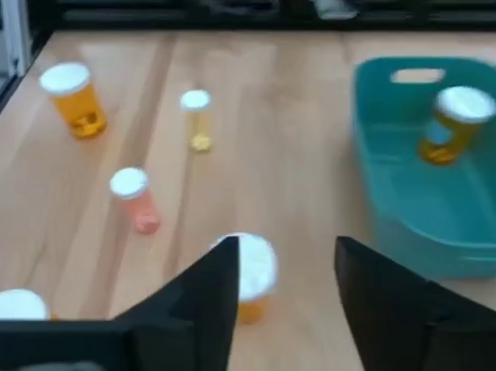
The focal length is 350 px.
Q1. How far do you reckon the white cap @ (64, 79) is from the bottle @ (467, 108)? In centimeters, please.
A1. 37.2 centimeters

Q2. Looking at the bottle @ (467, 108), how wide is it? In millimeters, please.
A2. 43 millimeters

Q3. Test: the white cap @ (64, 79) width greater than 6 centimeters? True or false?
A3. false

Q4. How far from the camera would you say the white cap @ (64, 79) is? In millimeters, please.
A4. 330 millimeters

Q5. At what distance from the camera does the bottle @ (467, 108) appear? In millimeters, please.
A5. 300 millimeters

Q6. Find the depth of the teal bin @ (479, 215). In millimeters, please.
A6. 310 millimeters

